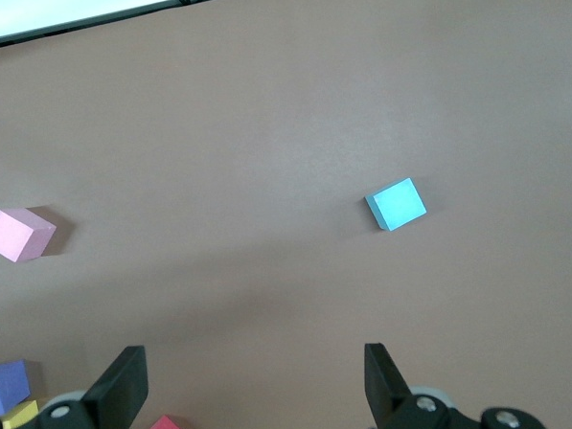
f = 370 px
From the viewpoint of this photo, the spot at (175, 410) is 62.3 centimetres away.
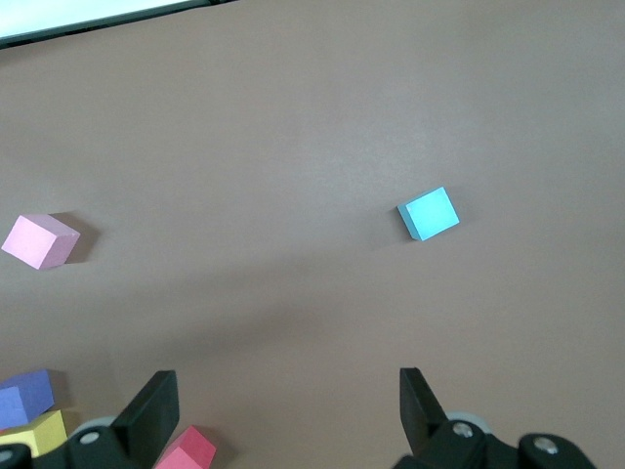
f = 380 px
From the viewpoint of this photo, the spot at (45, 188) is 60.8 centimetres away.
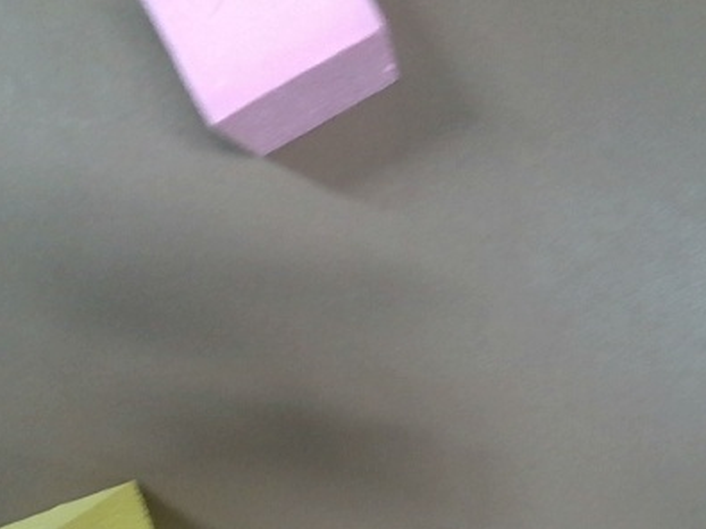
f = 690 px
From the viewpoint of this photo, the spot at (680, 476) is 24.6 centimetres away.
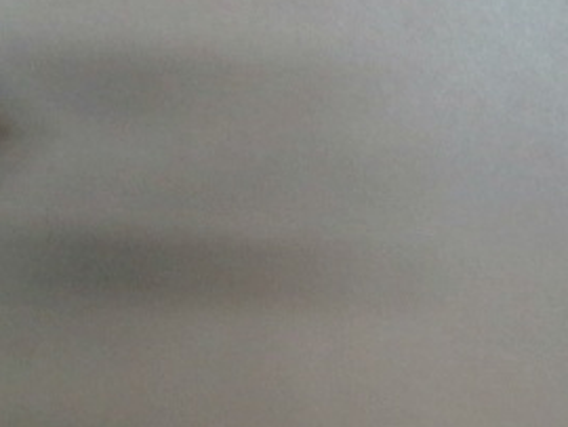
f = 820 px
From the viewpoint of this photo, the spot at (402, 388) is 40.5 centimetres away.
